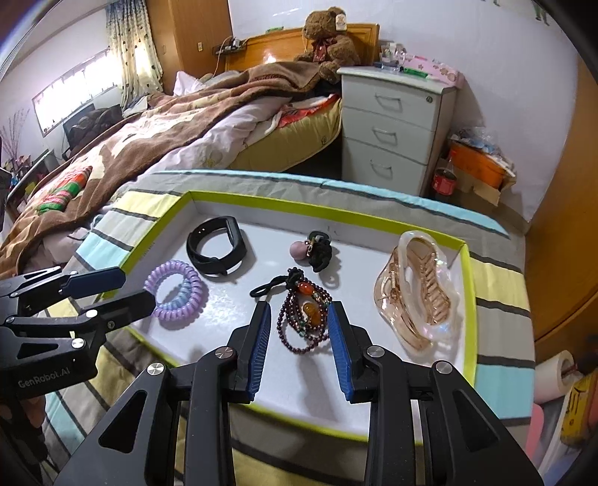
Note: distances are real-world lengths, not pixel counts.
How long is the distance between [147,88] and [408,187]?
106.24 inches

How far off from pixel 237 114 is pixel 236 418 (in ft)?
2.452

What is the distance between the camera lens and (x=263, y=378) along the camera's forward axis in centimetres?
13.3

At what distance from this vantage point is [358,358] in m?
0.074

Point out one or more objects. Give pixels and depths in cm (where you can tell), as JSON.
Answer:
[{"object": "orange box", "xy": [478, 168], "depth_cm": 70.4}, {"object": "dark bead bracelet", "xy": [305, 322]}]

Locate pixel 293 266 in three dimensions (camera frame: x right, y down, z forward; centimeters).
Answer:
(-0.3, 1.2, 19.0)

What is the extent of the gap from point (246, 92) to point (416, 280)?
2.843 feet

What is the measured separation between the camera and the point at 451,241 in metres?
0.157

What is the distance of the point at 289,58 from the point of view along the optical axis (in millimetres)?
1163

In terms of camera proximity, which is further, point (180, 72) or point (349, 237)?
point (180, 72)

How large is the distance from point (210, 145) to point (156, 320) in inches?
20.34

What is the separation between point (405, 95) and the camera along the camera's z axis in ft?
1.905

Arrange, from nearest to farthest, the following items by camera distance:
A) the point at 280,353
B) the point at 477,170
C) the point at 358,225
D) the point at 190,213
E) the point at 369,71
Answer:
1. the point at 280,353
2. the point at 358,225
3. the point at 190,213
4. the point at 369,71
5. the point at 477,170

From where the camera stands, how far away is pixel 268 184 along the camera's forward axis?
10.70 inches

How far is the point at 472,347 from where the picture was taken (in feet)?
0.332

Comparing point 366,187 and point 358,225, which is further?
point 366,187

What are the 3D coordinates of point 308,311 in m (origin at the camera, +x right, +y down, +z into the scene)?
(0.008, 0.041, 0.152)

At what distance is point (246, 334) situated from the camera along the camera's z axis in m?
0.090
